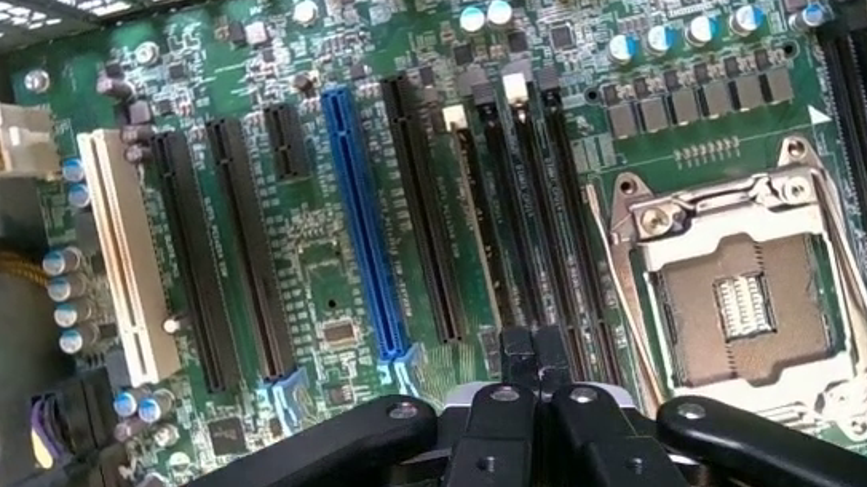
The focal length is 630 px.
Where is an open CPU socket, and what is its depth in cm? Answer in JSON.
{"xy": [738, 313], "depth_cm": 20.7}
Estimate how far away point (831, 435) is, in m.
0.20
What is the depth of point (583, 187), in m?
0.21
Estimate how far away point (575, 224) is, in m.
0.20
